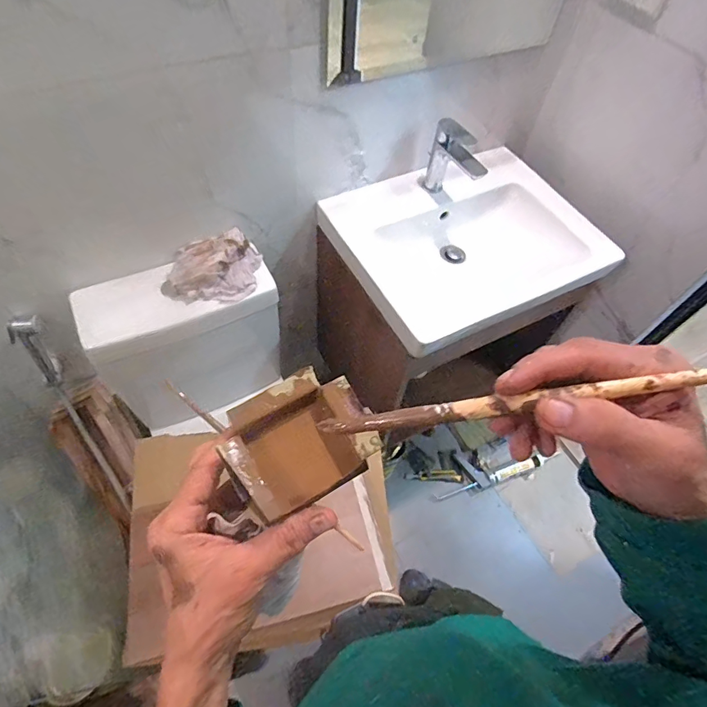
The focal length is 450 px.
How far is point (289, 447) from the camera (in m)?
0.274
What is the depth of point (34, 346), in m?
0.905
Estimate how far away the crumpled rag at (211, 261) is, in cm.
90.2
